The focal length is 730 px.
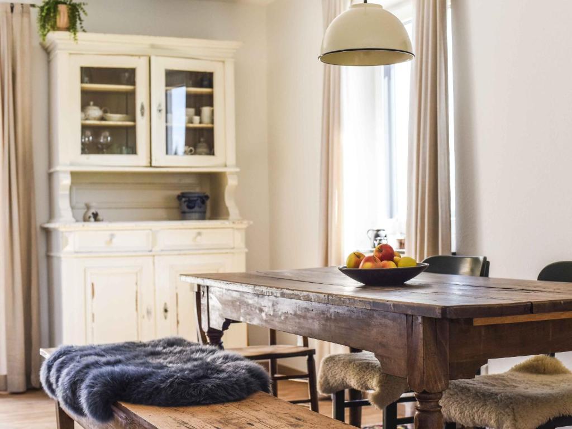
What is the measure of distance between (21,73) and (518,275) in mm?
3252

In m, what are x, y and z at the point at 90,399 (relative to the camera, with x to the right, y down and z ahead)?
(-0.58, 0.55, 2.16)

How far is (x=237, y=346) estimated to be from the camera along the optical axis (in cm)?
470

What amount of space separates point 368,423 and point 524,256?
51.0 inches

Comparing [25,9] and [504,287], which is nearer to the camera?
[504,287]

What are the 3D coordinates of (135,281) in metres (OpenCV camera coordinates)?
(-0.92, 0.41, 4.42)

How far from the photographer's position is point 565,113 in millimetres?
2748

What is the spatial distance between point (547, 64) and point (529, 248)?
28.6 inches

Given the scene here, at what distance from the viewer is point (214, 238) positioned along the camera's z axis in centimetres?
462

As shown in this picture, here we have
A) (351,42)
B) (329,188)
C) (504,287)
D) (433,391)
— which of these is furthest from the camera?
(329,188)

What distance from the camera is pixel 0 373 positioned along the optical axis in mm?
4473

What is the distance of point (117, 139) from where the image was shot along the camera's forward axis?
457 cm

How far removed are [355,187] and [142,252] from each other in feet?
4.43

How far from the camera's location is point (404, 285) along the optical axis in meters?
2.27

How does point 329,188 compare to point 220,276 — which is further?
point 329,188

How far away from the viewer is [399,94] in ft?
13.9

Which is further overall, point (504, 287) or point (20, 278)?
point (20, 278)

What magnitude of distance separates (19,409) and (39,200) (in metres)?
1.35

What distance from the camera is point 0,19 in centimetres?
452

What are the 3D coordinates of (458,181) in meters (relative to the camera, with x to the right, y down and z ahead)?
(0.79, -0.15, 3.31)

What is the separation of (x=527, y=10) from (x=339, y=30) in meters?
0.87

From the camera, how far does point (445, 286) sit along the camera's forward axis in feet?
7.28

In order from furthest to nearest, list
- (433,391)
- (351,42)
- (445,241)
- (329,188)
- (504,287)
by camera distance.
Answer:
(329,188) → (445,241) → (351,42) → (504,287) → (433,391)
